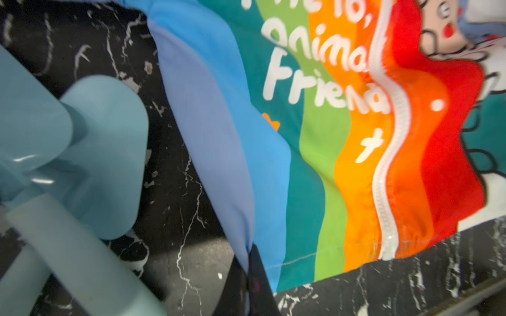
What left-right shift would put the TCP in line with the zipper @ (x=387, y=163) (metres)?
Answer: 0.124 metres right
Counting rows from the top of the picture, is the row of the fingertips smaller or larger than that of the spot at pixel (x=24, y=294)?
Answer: smaller
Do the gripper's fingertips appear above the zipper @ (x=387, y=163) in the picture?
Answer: no
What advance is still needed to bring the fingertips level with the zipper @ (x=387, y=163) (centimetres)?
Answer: 7.5 centimetres
